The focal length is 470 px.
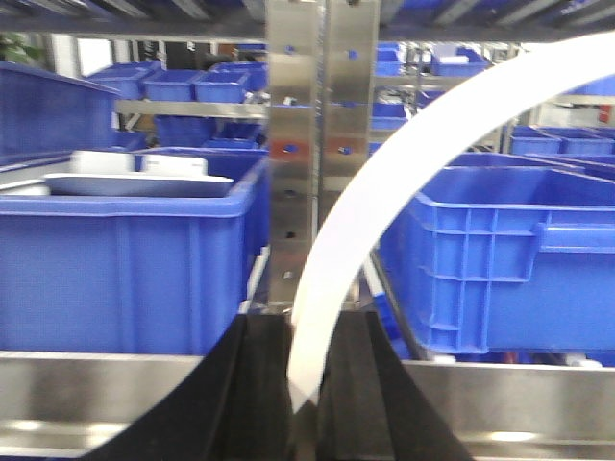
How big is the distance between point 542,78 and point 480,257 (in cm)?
41.9

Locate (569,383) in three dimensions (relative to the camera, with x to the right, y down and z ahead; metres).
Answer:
(0.256, 0.162, 0.448)

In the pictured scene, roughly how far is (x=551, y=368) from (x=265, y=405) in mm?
449

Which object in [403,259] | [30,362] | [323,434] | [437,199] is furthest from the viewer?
[437,199]

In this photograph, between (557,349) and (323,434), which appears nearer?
(323,434)

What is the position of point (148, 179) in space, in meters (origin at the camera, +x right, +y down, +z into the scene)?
(-0.147, -0.032, 0.471)

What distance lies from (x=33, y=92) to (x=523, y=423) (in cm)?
88.3

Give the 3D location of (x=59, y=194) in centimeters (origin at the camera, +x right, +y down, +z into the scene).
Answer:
(-22.7, -1.6, 45.7)

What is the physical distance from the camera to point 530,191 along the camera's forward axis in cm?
85.0

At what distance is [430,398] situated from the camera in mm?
453

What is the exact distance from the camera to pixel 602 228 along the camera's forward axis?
461 millimetres

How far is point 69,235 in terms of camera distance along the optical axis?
1.397 feet

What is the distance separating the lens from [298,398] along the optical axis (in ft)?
0.314

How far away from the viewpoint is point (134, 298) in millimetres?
447

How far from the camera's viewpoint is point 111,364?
1.458 feet

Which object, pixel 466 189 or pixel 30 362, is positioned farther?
pixel 466 189

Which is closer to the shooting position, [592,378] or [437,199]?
[592,378]

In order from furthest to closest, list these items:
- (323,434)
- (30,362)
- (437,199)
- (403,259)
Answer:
(437,199) > (403,259) > (30,362) > (323,434)

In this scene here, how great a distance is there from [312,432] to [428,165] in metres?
0.058

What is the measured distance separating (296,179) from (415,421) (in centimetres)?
43.0

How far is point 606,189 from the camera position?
65.6cm

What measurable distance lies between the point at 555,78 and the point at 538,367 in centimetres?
43.2

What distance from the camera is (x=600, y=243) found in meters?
0.462
